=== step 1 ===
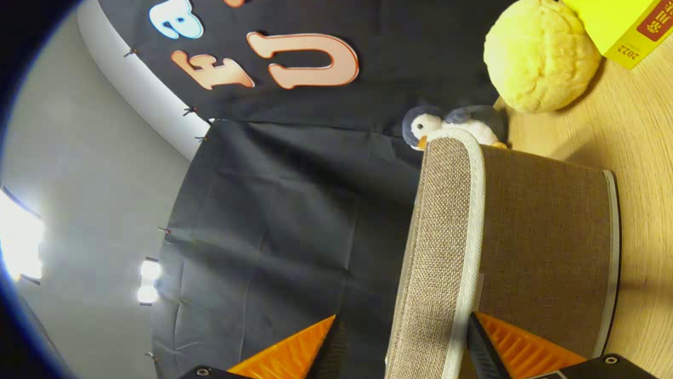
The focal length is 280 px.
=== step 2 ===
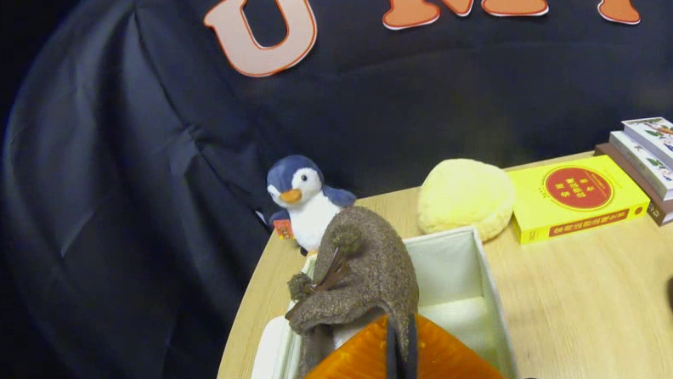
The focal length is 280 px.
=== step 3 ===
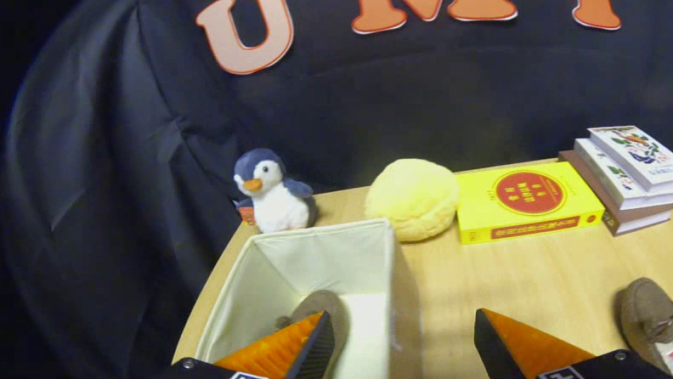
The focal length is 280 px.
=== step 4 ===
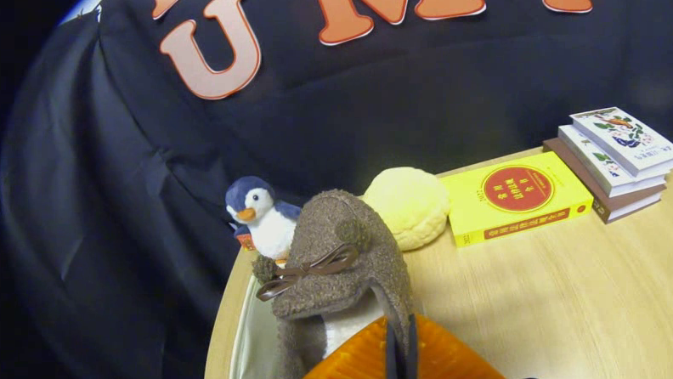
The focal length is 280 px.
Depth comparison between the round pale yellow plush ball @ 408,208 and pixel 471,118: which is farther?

pixel 471,118

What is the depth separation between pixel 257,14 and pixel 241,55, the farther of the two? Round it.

8 centimetres

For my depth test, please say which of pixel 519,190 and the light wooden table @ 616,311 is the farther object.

pixel 519,190

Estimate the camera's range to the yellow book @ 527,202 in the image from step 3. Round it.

39 centimetres

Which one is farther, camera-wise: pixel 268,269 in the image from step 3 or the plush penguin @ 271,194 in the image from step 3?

the plush penguin @ 271,194 in the image from step 3

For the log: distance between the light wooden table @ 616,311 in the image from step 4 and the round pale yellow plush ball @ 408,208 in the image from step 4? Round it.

37 centimetres

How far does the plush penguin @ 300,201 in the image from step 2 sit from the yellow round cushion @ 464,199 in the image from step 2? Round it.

27 centimetres

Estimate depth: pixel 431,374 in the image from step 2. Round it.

8 centimetres

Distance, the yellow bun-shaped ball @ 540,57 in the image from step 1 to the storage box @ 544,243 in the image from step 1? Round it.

21 centimetres

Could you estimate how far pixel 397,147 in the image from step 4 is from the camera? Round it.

67 centimetres

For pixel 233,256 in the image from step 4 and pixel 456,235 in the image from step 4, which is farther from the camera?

pixel 233,256 in the image from step 4

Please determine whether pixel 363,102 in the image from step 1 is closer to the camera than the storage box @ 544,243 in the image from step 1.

no

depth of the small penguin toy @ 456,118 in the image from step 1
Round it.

46 centimetres

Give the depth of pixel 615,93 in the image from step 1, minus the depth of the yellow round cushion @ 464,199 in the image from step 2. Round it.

-20 centimetres

